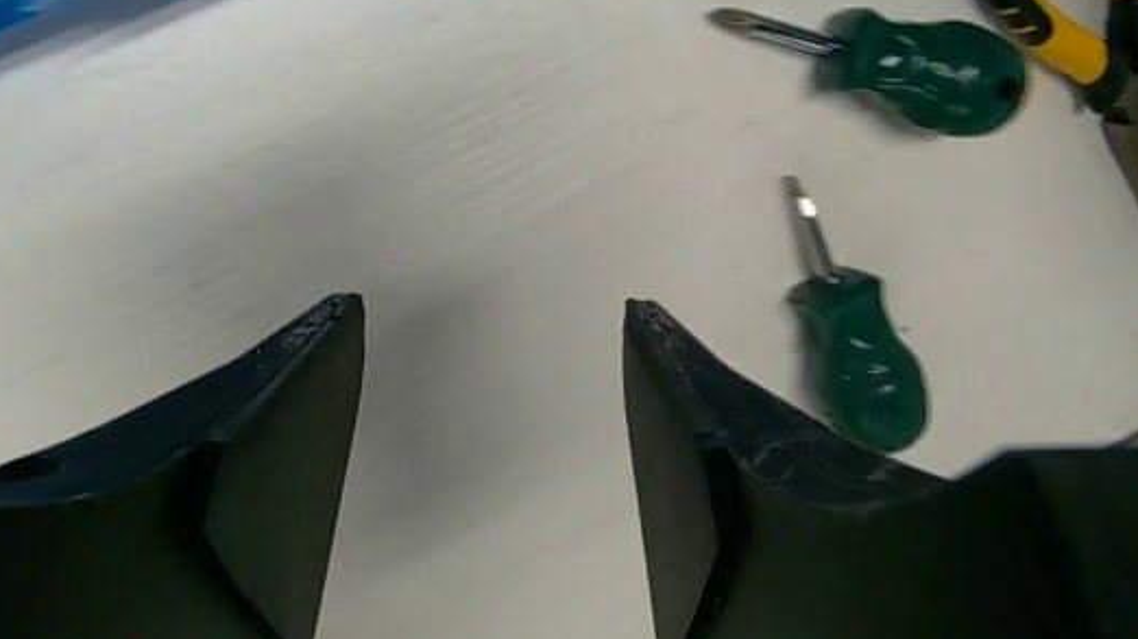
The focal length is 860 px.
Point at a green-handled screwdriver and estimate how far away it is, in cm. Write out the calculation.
Position in the image: (868, 378)
Edge pixels: (785, 180), (897, 450)
Apparent size = √((897 − 785)² + (450 − 180)²) = 292 px
True size ≈ 9.3 cm
Distance = focal length × true size ÷ apparent size = 860 × 9.3 ÷ 292 = 27.4 cm
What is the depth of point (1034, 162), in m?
0.298
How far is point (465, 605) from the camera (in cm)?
28.0
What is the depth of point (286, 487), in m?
0.104
